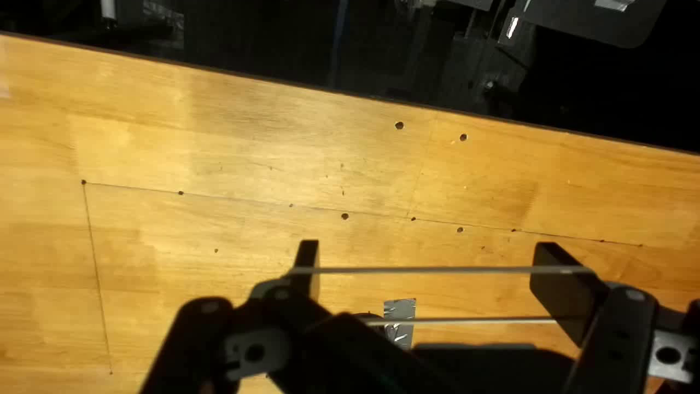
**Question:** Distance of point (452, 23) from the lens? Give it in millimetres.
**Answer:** About 1197 mm

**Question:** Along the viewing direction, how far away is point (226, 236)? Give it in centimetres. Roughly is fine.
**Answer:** About 50 cm

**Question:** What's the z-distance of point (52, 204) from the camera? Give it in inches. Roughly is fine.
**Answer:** About 18 in

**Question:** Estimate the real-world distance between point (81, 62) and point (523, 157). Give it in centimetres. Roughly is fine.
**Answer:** About 49 cm

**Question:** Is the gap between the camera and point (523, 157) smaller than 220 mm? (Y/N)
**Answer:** N

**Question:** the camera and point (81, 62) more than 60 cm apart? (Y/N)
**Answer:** N

